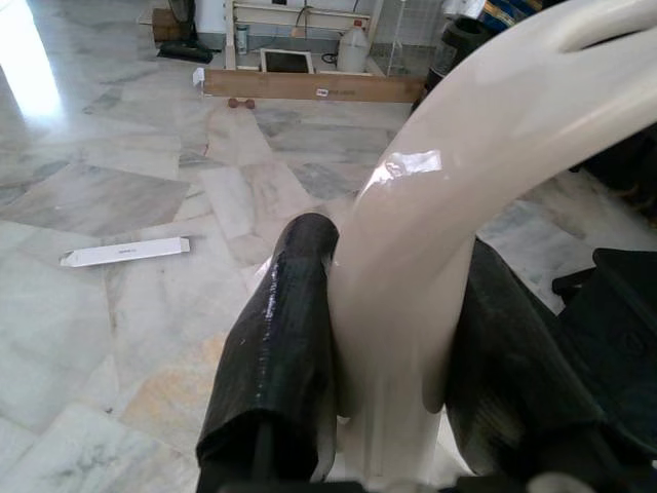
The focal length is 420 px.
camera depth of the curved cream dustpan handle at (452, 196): 89 mm.
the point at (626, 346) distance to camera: 883 mm.
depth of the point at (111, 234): 1100 mm.
